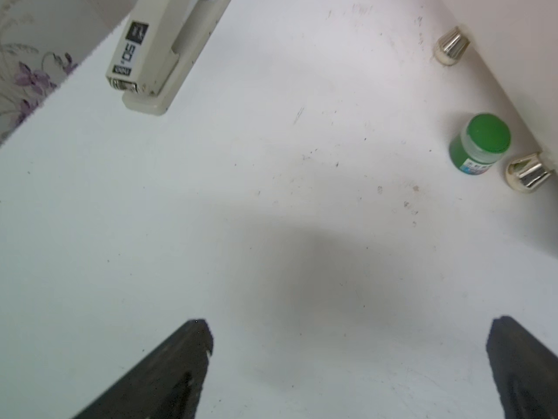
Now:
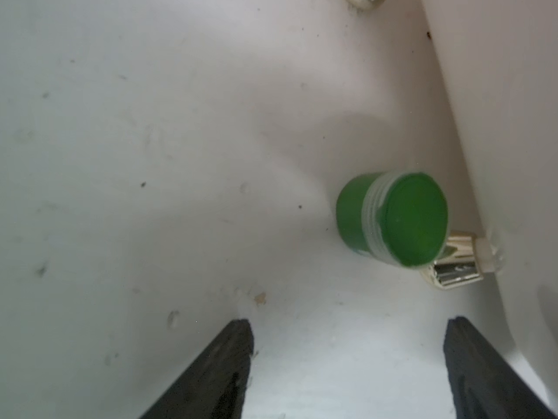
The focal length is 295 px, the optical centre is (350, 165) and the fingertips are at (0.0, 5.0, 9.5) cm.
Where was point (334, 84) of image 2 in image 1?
[441, 98]
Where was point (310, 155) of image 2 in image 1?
[432, 129]
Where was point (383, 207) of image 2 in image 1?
[468, 128]
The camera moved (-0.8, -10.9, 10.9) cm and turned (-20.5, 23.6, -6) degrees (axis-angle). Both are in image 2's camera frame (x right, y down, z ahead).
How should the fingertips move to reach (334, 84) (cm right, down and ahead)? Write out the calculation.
Match in image 1: (441, 98)
Lens distortion: small
Without the rotation = (441, 98) rotated by (20.5, -23.6, 6) degrees = (333, -18)
Parallax in y = -18 − 84 = -102 px
Pixels from centre = -18 − 165 = -183 px
Depth = (focal length × move down − pixels from centre × move ahead) / parallax = (295 × (-10.9) − (-183) × 10.9) / (-102) = (-3215.5 − (-1994.7)) / (-102) = -1220.8 / (-102) = 12.0 cm
Right of the camera ≈ -0.7 cm
Down from the camera ≈ -3.1 cm
Offset = (right, down, depth) − fingertips = (-0.7, -3.1, 12.0) − (0.0, 5.0, 9.5) = (-0.7, -8.1, 2.5) cm
Between the fingers? no
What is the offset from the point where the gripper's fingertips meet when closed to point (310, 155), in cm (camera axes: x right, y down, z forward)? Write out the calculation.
Match in image 1: (432, 129)
Lens distortion: small
Without the rotation = (432, 129) rotated by (20.5, -23.6, 6) degrees = (319, 17)
Parallax in y = 17 − 155 = -138 px
Pixels from centre = 17 − 165 = -148 px
Depth = (focal length × move down − pixels from centre × move ahead) / parallax = (295 × (-10.9) − (-148) × 10.9) / (-138) = (-3215.5 − (-1613.2)) / (-138) = -1602.3 / (-138) = 11.6 cm
Right of the camera = (x − centre x) × depth / focal length = (310 − 350) × 11.6 / 295 = -1.6 cm
Down from the camera = (y − centre y) × depth / focal length = (155 − 165) × 11.6 / 295 = -0.4 cm
Offset = (right, down, depth) − fingertips = (-1.6, -0.4, 11.6) − (0.0, 5.0, 9.5) = (-1.6, -5.4, 2.1) cm
Between the fingers? no
